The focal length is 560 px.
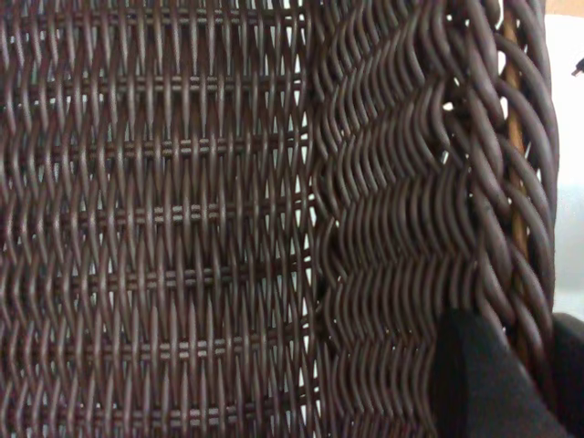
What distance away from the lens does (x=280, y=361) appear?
9.08 inches

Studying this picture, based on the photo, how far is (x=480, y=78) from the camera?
0.410 ft

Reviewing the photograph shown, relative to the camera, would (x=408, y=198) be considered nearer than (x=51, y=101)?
Yes

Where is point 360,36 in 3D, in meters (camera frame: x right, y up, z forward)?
(0.021, 0.062, 0.184)

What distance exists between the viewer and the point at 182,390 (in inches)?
9.01

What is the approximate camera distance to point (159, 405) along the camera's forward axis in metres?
0.228

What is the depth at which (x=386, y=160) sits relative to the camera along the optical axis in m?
0.169

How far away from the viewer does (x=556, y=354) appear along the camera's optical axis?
4.06 inches

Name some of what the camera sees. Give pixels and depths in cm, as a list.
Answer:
- dark weave [183, 227]: 23.2 cm

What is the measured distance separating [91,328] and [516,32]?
191 mm

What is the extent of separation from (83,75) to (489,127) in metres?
0.179

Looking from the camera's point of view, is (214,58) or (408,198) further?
(214,58)

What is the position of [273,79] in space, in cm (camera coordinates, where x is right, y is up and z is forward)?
(-1.1, 6.2, 23.8)

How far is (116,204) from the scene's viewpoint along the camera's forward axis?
23.5cm

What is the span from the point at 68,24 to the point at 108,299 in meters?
0.117

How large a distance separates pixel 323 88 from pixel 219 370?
12.1cm

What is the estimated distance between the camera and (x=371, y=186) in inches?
7.09

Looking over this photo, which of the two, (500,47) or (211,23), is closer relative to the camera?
(500,47)
